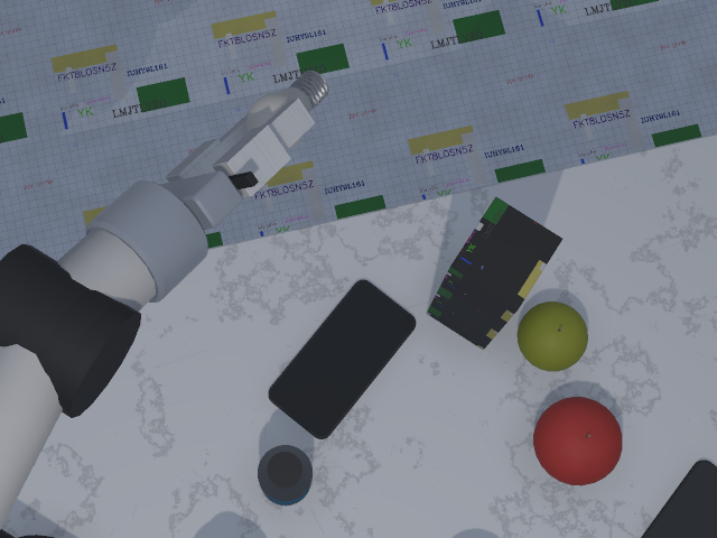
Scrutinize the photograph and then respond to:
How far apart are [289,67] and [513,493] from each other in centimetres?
113.3

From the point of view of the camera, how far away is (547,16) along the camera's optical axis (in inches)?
88.01

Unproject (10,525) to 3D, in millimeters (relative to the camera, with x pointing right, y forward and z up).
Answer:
(-324, 1208, -238)

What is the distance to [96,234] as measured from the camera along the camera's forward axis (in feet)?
2.92

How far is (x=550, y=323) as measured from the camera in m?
1.22

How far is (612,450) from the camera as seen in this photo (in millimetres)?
1184

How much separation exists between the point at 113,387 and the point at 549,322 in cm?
41.7

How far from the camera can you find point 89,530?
1.21 m

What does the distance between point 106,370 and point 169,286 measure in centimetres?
7.3

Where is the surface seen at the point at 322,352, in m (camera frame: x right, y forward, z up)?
(-0.035, 1.251, -0.080)

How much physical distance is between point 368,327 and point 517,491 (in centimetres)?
21.0

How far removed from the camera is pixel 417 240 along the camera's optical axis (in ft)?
4.23

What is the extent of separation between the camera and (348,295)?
4.150 feet

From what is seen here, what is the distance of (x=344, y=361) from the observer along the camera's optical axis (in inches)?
49.22

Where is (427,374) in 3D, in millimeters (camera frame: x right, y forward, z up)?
(66, 1260, -102)

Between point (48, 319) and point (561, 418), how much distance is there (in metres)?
0.53

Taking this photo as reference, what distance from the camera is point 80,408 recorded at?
2.859ft

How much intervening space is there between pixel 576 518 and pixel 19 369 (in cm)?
60.9
